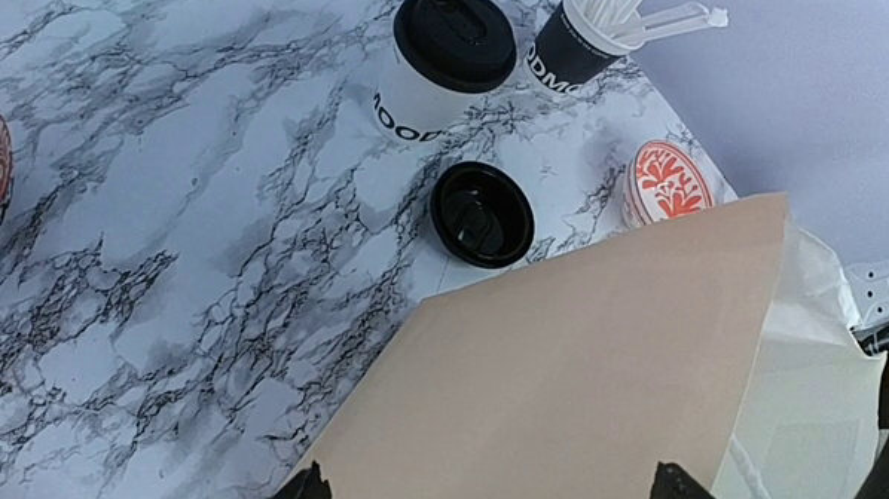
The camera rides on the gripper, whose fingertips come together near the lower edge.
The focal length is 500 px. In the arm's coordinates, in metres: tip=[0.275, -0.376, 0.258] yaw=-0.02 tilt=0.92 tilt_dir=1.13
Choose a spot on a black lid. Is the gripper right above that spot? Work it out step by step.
Black lid: pixel (454, 36)
Spot straight below the gripper: (318, 448)
Gap right in the image ≈ 0.043 m
Gap up in the image ≈ 0.248 m
Image right, in the arm's axes = (cos(yaw), sin(yaw)) = (cos(-0.02), sin(-0.02)) = (1.000, -0.020)
Image up, in the arm's axes = (-sin(yaw), cos(yaw)) = (0.020, 1.000)
Move = gap right · image right + gap up · image up = 0.043 · (1.000, -0.020) + 0.248 · (0.020, 1.000) = (0.048, 0.247) m
Target = tip + move = (0.275, -0.376) + (0.048, 0.247) = (0.323, -0.129) m
Distance to move = √(0.048² + 0.247²) = 0.252 m
Lined up (within 0.02 m)? 0.252 ≥ 0.02, so no
